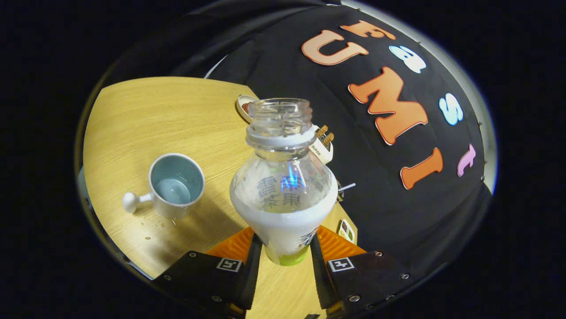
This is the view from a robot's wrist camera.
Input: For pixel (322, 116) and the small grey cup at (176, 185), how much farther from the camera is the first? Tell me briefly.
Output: Around 439mm, I think.
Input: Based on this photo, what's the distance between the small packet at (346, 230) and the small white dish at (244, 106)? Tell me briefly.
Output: Straight line: 720mm.
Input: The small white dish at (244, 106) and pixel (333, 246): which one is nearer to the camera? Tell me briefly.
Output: Pixel (333, 246), it seems.
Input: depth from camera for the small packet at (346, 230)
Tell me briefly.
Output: Somewhere near 535mm.
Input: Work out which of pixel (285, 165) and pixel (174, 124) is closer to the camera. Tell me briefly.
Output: Pixel (285, 165), it seems.
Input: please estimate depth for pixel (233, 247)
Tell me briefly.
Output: Looks like 90mm.
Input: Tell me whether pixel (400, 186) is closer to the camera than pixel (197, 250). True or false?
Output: False.
